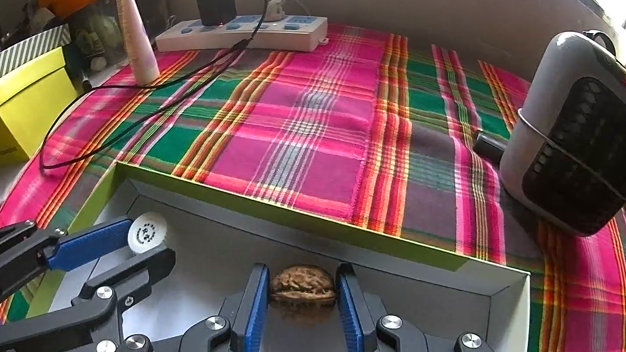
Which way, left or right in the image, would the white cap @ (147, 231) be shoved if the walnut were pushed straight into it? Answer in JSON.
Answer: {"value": "left"}
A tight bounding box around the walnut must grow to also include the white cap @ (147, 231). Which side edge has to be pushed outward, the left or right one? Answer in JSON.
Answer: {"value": "left"}
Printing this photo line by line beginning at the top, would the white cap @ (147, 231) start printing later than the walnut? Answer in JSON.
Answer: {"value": "no"}
